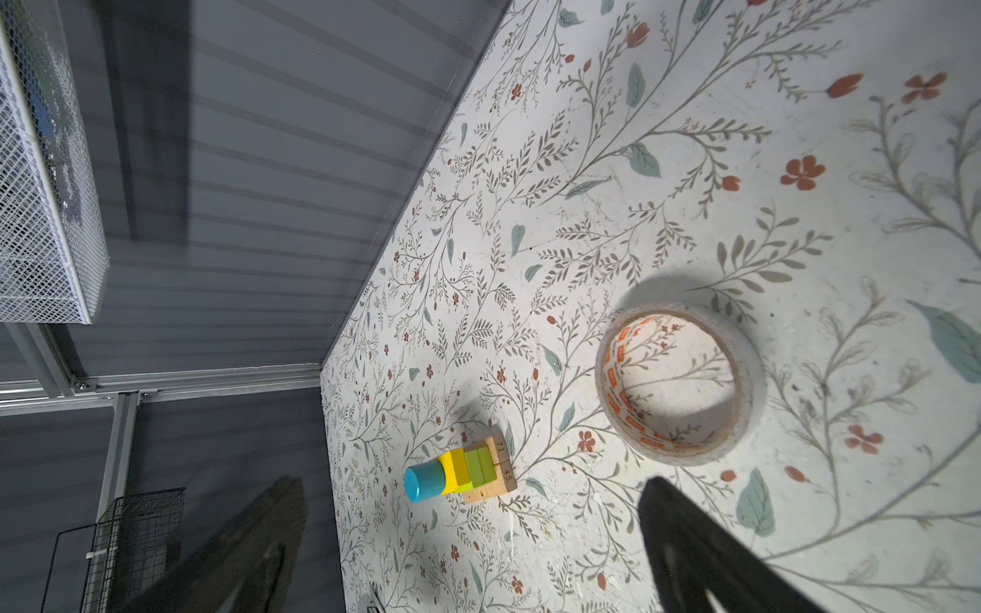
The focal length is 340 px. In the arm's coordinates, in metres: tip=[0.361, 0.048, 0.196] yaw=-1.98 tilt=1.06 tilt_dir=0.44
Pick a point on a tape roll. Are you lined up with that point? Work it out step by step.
Tape roll: at (679, 367)
Where the gripper would land if it went straight down: (715, 417)
Gap right in the image ≈ -0.016 m
Gap up in the image ≈ 0.028 m
Image right, in the arm's axes = (cos(yaw), sin(yaw)) = (cos(-1.98), sin(-1.98)) = (-0.398, -0.917)
Image up, in the arm's axes = (-sin(yaw), cos(yaw)) = (0.917, -0.398)
Move = gap right × image right + gap up × image up = -0.016 × (-0.398, -0.917) + 0.028 × (0.917, -0.398) = (0.032, 0.004) m
Target = tip + move = (0.361, 0.048) + (0.032, 0.004) = (0.393, 0.052) m
Distance to move = √(0.032² + 0.004²) = 0.032 m
Lined up (within 0.02 m)? 0.032 ≥ 0.02, so no
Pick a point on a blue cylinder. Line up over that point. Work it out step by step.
Blue cylinder: at (424, 475)
Where the gripper would land if it went straight down: (715, 417)
Gap right in the image ≈ -0.209 m
Gap up in the image ≈ -0.066 m
Image right, in the arm's axes = (cos(yaw), sin(yaw)) = (cos(-1.98), sin(-1.98)) = (-0.398, -0.917)
Image up, in the arm's axes = (-sin(yaw), cos(yaw)) = (0.917, -0.398)
Move = gap right × image right + gap up × image up = -0.209 × (-0.398, -0.917) + (-0.066) × (0.917, -0.398) = (0.023, 0.218) m
Target = tip + move = (0.361, 0.048) + (0.023, 0.218) = (0.384, 0.266) m
Distance to move = √(0.023² + 0.218²) = 0.219 m
Lined up before the move (within 0.02 m)? 0.219 ≥ 0.02, so no
